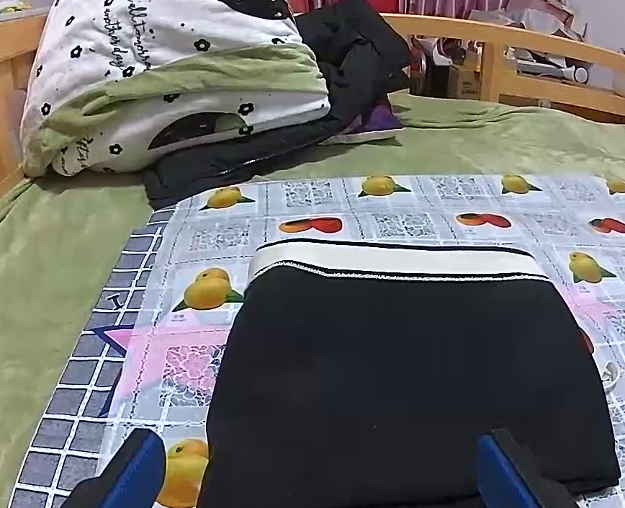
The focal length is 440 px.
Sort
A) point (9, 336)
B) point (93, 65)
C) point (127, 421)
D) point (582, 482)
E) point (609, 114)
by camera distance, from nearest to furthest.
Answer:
1. point (582, 482)
2. point (127, 421)
3. point (9, 336)
4. point (93, 65)
5. point (609, 114)

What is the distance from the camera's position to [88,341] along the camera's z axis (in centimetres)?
43.3

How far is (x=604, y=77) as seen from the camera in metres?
1.753

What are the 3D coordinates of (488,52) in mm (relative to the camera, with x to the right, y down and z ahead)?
(491, -589, 1108)

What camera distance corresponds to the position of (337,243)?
434 millimetres

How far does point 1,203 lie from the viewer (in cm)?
73.4

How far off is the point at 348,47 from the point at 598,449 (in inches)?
34.66

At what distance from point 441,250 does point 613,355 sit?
0.228 m

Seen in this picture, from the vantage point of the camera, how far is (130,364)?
1.319 ft

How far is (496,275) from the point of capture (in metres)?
0.398

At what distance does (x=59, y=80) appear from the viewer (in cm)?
69.8

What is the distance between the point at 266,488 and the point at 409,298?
0.204 metres

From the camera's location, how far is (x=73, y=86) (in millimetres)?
698

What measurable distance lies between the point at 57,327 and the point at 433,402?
16.46 inches

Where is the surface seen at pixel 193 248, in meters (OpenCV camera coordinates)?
(-0.156, -0.009, 0.571)

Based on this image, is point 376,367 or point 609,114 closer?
point 376,367

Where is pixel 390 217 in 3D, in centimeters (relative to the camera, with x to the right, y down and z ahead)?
(10.7, -5.1, 60.4)

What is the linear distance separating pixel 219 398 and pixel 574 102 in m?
1.377

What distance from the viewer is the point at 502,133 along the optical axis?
3.210ft

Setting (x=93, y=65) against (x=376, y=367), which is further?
(x=93, y=65)

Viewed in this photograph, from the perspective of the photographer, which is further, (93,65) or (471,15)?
(471,15)

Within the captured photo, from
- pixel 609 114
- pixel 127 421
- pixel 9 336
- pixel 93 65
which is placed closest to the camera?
pixel 127 421

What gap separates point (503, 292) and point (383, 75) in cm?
63.2
